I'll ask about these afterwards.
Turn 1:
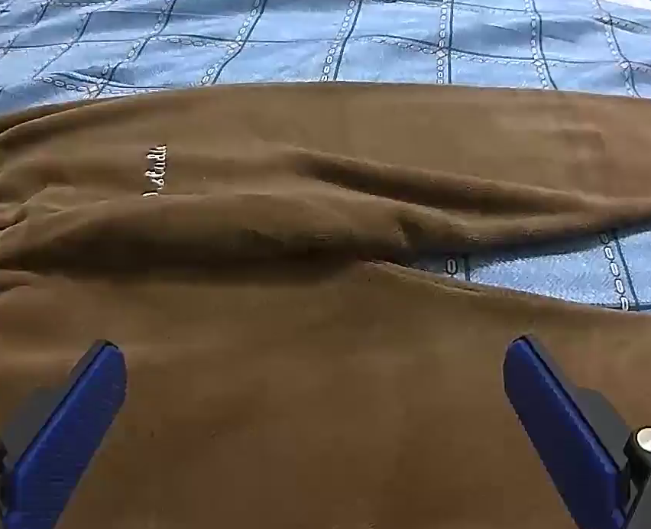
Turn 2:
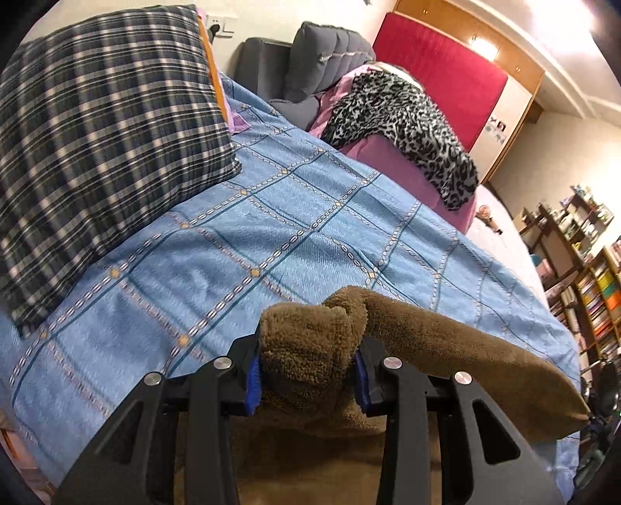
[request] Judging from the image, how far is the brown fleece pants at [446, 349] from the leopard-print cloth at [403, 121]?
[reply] 94.7 cm
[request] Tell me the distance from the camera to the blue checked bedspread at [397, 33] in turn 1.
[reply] 52.9 cm
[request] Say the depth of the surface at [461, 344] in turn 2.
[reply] 15.2 cm
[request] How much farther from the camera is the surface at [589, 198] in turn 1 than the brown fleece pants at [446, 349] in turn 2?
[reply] 18.6 cm
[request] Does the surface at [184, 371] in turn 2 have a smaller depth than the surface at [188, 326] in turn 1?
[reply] yep
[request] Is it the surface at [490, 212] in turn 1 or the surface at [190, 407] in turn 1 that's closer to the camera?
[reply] the surface at [190, 407] in turn 1
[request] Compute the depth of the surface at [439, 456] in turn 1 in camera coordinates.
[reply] 22.5 cm
